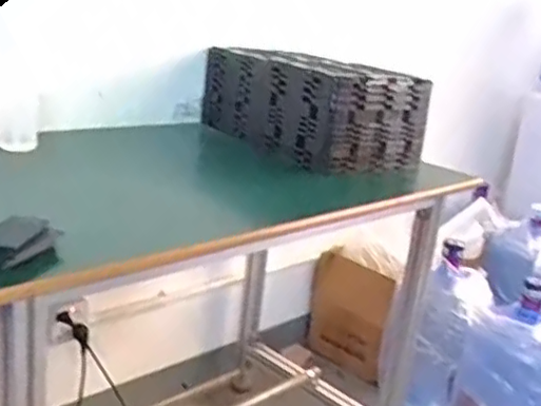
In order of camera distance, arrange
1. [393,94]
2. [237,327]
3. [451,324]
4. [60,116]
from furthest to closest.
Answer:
1. [237,327]
2. [451,324]
3. [60,116]
4. [393,94]

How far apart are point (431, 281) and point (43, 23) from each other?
1.052 metres

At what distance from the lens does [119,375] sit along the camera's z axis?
5.444ft

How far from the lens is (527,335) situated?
1.463 meters

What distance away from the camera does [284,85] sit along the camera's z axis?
126.7 cm

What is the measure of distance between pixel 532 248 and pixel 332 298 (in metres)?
0.613

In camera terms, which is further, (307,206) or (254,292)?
(254,292)

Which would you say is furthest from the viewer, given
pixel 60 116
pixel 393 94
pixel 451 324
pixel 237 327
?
pixel 237 327

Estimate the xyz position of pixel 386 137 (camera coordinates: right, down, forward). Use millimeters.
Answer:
(218, -123, 1267)

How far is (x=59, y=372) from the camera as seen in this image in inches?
56.76

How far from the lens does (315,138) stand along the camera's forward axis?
4.067 feet

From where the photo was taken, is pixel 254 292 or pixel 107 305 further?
pixel 254 292

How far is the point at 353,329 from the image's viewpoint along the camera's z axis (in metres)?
1.970

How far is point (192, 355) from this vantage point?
177.3cm

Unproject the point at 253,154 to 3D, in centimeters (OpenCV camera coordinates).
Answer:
(-3.4, -9.9, 138.7)

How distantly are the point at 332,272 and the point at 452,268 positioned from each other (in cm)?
39.8

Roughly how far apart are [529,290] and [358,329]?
575 mm

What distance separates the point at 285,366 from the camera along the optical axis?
1.782m

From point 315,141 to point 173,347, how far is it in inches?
30.12

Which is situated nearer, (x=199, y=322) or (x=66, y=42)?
(x=66, y=42)

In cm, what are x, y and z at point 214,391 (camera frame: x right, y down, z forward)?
(-15.1, 51.1, 183.7)

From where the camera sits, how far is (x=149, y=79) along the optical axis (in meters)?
1.427

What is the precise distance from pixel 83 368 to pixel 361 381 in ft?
2.661
